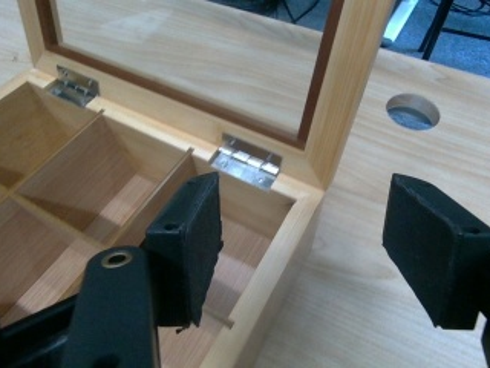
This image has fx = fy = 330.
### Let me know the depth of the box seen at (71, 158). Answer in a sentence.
The range from the camera to the box seen at (71, 158) is 20.3 centimeters.

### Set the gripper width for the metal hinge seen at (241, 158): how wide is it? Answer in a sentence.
In reality, the metal hinge seen at (241, 158) is 2.0 centimeters wide.

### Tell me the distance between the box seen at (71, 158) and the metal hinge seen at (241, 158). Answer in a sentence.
The metal hinge seen at (241, 158) lies at a distance from the box seen at (71, 158) of about 10.6 centimeters.

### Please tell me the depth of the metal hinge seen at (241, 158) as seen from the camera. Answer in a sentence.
The metal hinge seen at (241, 158) has a depth from the camera of 18.9 centimeters.

